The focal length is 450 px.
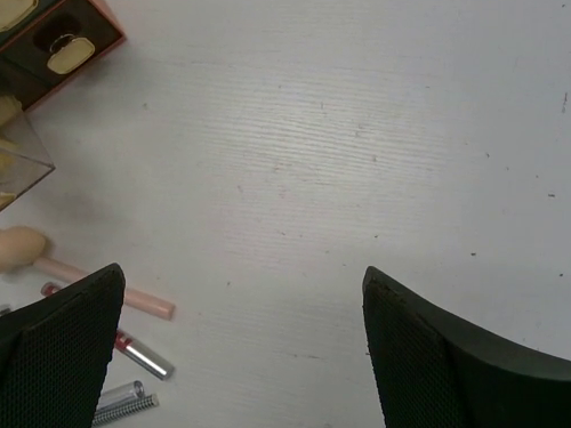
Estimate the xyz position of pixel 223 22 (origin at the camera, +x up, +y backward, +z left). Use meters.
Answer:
(0.164, -0.385, 0.054)

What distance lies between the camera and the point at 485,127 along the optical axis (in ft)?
1.13

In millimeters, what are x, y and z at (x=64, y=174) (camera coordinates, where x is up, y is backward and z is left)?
(36, -389, 198)

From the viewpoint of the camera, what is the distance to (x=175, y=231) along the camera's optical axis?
368 millimetres

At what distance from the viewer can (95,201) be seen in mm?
382

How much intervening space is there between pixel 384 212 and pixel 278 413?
0.17 metres

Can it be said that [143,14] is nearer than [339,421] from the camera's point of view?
No

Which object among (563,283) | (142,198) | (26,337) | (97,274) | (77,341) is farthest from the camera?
(142,198)

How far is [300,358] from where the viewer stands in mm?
343

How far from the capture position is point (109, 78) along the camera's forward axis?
394 millimetres

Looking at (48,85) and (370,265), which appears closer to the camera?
(370,265)

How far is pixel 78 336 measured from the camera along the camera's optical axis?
0.11m

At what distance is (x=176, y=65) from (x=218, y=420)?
0.30 m

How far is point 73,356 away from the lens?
0.11 m

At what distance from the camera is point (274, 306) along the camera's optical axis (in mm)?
350

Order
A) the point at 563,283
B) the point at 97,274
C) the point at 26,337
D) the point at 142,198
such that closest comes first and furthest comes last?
the point at 26,337 < the point at 97,274 < the point at 563,283 < the point at 142,198

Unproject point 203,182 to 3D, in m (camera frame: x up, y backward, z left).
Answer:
(0.026, -0.370, 0.068)

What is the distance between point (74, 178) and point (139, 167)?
63 mm

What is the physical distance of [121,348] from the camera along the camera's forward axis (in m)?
0.35

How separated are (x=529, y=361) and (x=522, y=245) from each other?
0.29 metres

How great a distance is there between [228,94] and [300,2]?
0.10 meters

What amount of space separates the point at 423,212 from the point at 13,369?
0.31 m

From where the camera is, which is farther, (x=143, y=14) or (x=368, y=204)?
(x=143, y=14)
